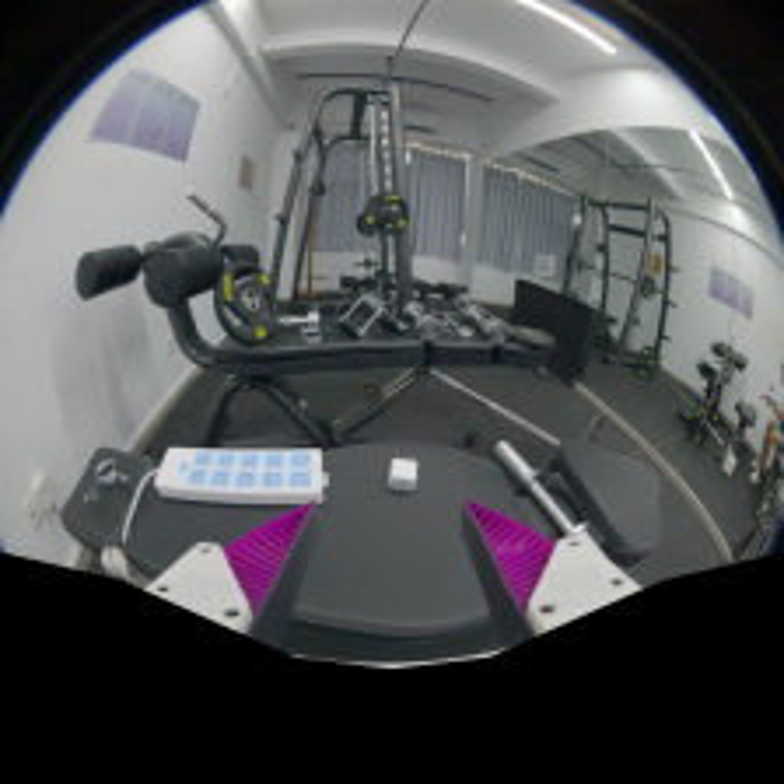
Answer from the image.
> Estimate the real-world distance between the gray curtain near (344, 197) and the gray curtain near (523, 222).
about 294.5 cm
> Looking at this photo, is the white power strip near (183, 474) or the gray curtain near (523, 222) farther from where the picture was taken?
the gray curtain
